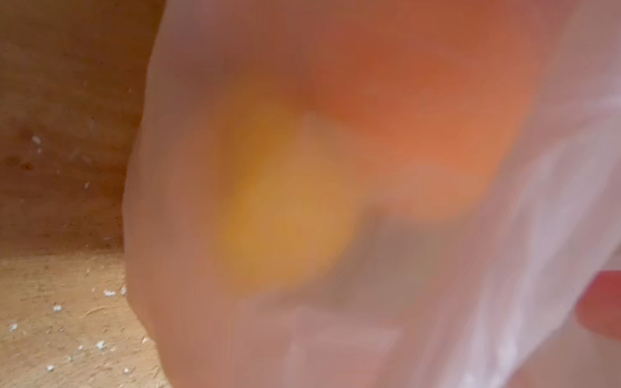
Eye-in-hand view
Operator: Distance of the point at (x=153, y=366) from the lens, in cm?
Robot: about 17.8 cm
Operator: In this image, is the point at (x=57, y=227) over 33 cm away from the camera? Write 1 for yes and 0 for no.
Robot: 0
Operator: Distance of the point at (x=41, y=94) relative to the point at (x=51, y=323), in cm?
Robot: about 8.5 cm
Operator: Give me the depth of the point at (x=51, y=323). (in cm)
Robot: about 15.4 cm
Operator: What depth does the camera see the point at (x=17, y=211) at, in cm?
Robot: about 14.8 cm
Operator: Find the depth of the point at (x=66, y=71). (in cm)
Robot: about 16.2 cm
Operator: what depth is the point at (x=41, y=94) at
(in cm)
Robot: about 15.6 cm
